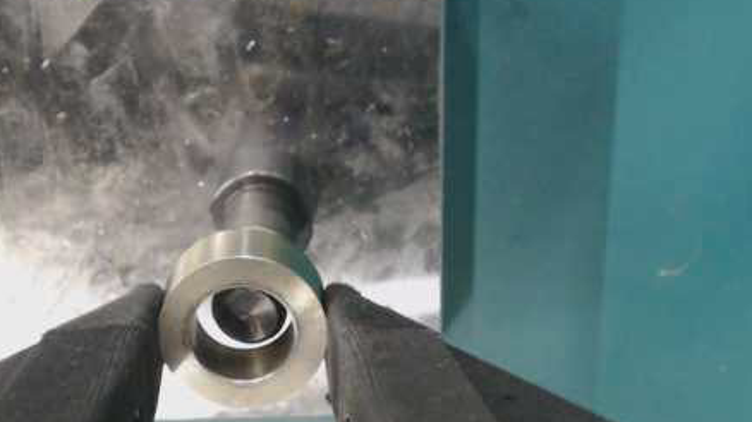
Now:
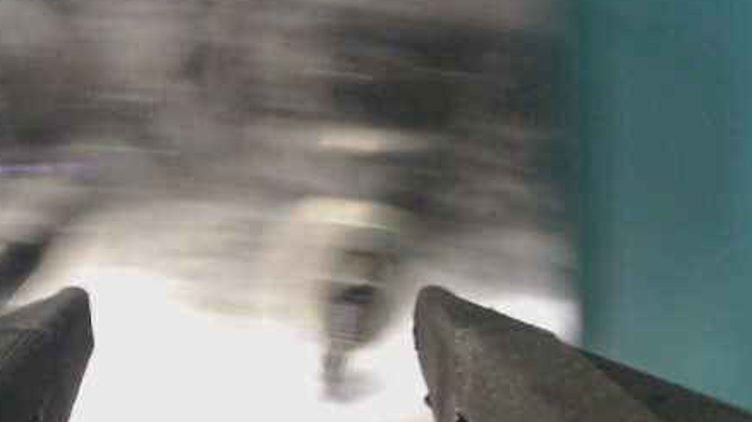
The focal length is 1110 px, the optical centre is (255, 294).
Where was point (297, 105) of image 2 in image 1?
[195, 73]
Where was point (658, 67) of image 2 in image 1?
[527, 48]
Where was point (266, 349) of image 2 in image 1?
hidden
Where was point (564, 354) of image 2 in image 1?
on the gripper
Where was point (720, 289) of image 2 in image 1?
[581, 256]
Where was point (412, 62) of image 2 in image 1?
[304, 34]
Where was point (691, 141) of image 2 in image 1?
[556, 117]
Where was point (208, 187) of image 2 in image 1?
[107, 153]
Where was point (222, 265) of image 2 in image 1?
[119, 229]
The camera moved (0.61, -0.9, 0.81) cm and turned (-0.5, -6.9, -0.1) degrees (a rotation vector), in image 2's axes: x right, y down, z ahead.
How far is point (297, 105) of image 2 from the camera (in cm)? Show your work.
In image 1: (195, 73)
Lens distortion: small
With the camera's turn undone = (195, 73) rotated by (0.5, 6.9, 0.1) degrees = (329, 63)
Parallax in y = 63 - 105 = -42 px
Pixels from centre = 63 - 294 = -231 px
Depth = (focal length * move down - pixels from centre * move ahead) / parallax = (1110 * (-0.9) - (-231) * 0.81) / (-42) = (-999 - (-187.11)) / (-42) = -811.89 / (-42) = 19.3 cm
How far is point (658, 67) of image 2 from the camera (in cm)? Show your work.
In image 1: (527, 48)
Lens distortion: small
With the camera's turn undone = (527, 48) rotated by (0.5, 6.9, 0.1) degrees = (675, 29)
Parallax in y = 29 - 67 = -38 px
Pixels from centre = 29 - 294 = -265 px
Depth = (focal length * move down - pixels from centre * move ahead) / parallax = (1110 * (-0.9) - (-265) * 0.81) / (-38) = (-999 - (-214.65)) / (-38) = -784.35 / (-38) = 20.6 cm
